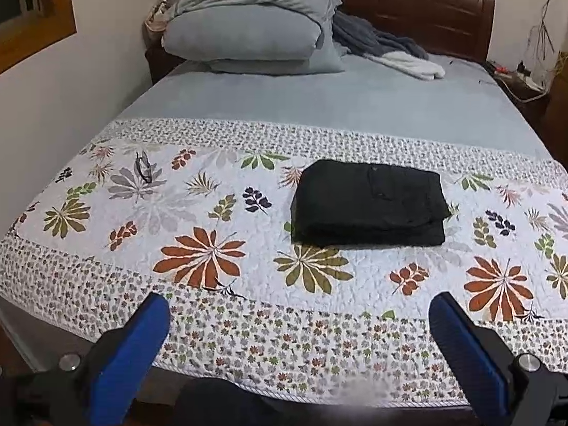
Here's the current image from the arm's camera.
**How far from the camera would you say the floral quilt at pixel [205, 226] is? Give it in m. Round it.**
Its depth is about 0.66 m.

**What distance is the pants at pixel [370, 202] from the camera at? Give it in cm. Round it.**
It's 65 cm away.

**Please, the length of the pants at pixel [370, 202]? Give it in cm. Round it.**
Probably 34 cm.

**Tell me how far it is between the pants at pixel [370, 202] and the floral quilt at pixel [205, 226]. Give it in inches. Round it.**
Looks like 14 in.

